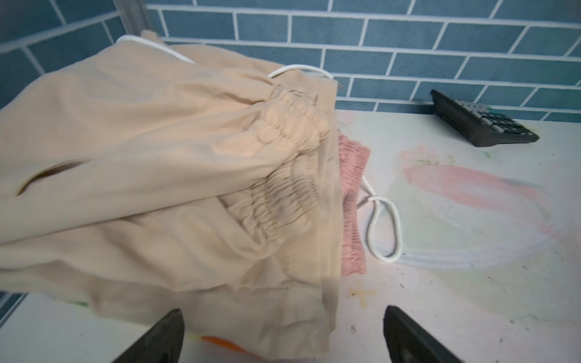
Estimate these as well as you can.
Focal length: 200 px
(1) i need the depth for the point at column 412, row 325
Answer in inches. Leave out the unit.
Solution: 3.0
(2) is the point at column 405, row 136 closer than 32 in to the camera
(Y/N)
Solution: Y.
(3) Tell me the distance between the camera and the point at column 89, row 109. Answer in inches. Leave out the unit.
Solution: 6.9
